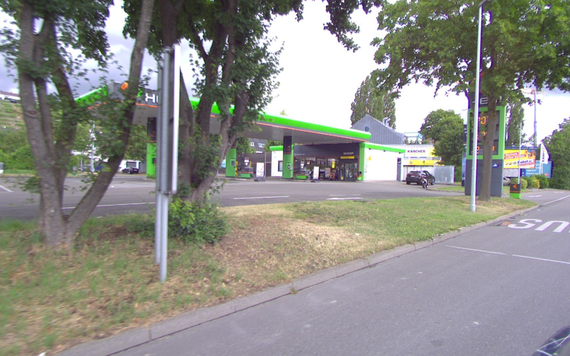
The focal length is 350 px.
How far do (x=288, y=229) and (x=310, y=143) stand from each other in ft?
123

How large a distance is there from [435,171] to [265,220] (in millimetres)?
42911

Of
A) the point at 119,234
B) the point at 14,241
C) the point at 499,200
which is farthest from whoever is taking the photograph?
the point at 499,200

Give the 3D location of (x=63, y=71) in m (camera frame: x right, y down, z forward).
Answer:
(-2.76, -1.28, 4.20)

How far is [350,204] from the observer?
1142 centimetres

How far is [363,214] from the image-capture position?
33.4 feet

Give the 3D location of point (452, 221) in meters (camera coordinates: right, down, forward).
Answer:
(5.08, 1.26, 10.77)

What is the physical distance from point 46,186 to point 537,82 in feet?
66.2

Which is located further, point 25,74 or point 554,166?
point 554,166

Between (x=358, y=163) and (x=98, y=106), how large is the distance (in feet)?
121

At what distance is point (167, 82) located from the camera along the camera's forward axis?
3.89 metres

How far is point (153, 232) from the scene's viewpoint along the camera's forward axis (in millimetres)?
5612

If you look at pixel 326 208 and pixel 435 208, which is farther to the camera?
pixel 435 208

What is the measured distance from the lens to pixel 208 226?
5662mm

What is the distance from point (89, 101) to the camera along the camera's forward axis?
4587 millimetres

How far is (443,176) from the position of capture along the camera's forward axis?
43.8 m

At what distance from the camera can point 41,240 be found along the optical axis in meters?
4.50

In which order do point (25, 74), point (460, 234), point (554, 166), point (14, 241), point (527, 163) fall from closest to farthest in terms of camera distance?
point (25, 74) → point (14, 241) → point (460, 234) → point (527, 163) → point (554, 166)

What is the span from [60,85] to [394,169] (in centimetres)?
4318

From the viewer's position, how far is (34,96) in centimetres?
409

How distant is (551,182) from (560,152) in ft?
28.6

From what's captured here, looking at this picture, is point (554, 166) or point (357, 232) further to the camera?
point (554, 166)

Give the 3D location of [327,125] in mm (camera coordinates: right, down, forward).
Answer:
(3984, -4835, 33194)
